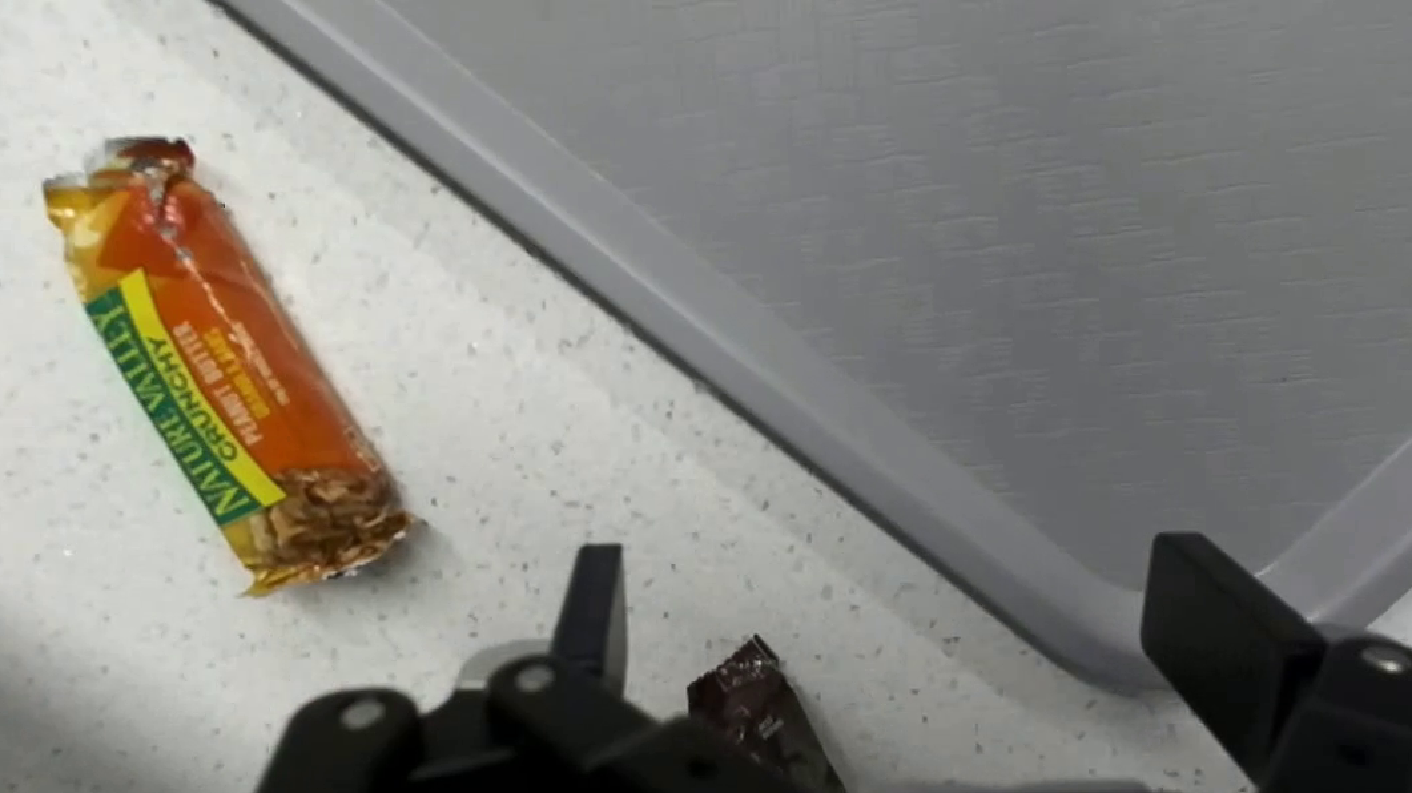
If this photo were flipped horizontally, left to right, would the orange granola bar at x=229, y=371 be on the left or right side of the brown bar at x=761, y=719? Right
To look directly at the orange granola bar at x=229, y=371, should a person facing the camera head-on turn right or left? Right
